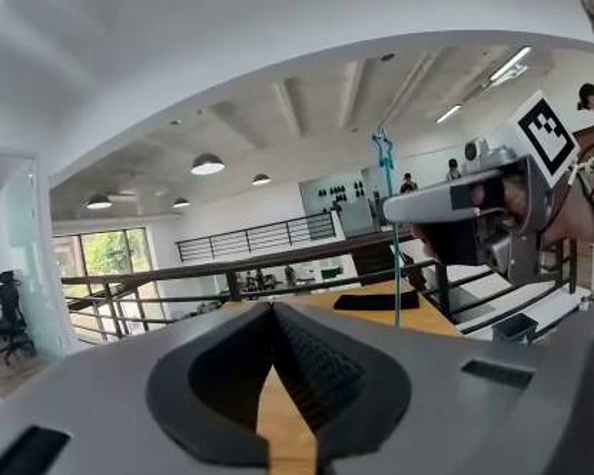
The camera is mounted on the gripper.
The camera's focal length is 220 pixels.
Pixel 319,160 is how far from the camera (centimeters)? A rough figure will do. 648
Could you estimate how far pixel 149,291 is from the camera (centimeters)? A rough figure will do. 609
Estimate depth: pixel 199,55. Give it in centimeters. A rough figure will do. 107
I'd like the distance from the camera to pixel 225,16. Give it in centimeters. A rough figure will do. 100
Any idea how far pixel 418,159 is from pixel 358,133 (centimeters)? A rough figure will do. 214
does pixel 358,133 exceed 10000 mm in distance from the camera no
